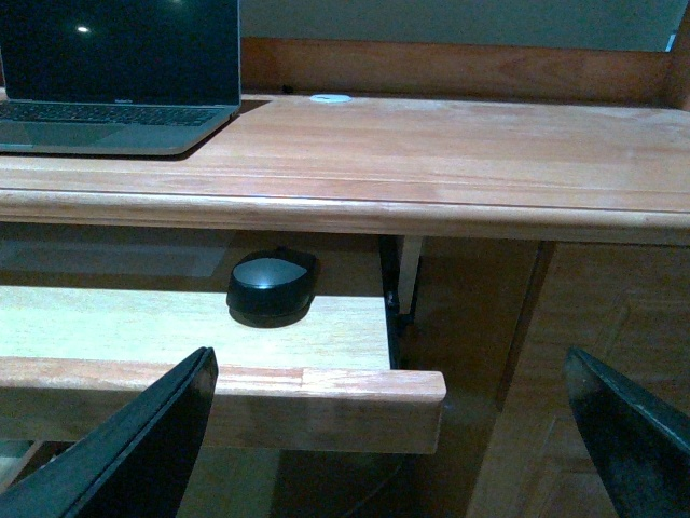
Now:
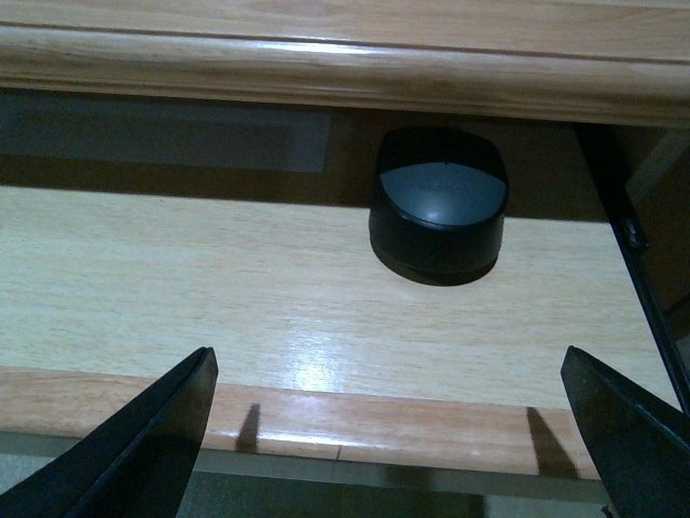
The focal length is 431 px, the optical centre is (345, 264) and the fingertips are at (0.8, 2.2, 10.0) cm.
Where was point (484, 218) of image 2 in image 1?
[285, 284]
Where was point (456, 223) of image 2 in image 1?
[268, 286]
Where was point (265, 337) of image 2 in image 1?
[147, 353]
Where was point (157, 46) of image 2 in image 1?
[110, 198]
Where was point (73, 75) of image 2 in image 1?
[62, 213]
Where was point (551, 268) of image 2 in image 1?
[337, 318]
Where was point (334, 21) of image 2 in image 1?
[203, 187]
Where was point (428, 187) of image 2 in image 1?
[256, 269]
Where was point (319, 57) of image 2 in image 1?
[191, 201]
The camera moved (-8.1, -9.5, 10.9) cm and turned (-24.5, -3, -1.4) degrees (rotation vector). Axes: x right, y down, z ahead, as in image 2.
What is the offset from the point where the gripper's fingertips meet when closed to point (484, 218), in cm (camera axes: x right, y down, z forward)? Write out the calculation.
In image 1: (285, 284)
Lens distortion: small
With the camera's turn undone = (285, 284) rotated by (24.5, 3, 1.4) degrees = (306, 90)
Disparity in x = 306 - 484 = -178 px
Pixels from centre = 306 - 345 = -39 px
Depth = (focal length * move right - pixels from centre * move ahead) / disparity = (431 * (-8.1) - (-39) * 10.9) / (-178) = (-3491.1 - (-425.1)) / (-178) = -3066 / (-178) = 17.2 cm
Right of the camera = (x - centre x) * depth / focal length = (484 - 345) * 17.2 / 431 = 5.5 cm
Down from the camera = (y - centre y) * depth / focal length = (218 - 264) * 17.2 / 431 = -1.8 cm
Offset = (right, down, depth) - fingertips = (5.5, -1.8, 17.2) - (0.8, 2.2, 10.0) = (4.7, -4.0, 7.2) cm
Between the fingers? no
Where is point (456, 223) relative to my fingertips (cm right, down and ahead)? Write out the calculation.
In image 1: (268, 286)
Lens distortion: small
With the camera's turn undone = (268, 286) rotated by (24.5, 3, 1.4) degrees = (288, 92)
Disparity in x = 288 - 456 = -168 px
Pixels from centre = 288 - 345 = -57 px
Depth = (focal length * move right - pixels from centre * move ahead) / disparity = (431 * (-8.1) - (-57) * 10.9) / (-168) = (-3491.1 - (-621.3)) / (-168) = -2869.8 / (-168) = 17.1 cm
Right of the camera = (x - centre x) * depth / focal length = (456 - 345) * 17.1 / 431 = 4.4 cm
Down from the camera = (y - centre y) * depth / focal length = (223 - 264) * 17.1 / 431 = -1.6 cm
Offset = (right, down, depth) - fingertips = (4.4, -1.6, 17.1) - (0.8, 2.2, 10.0) = (3.6, -3.8, 7.1) cm
Between the fingers? no
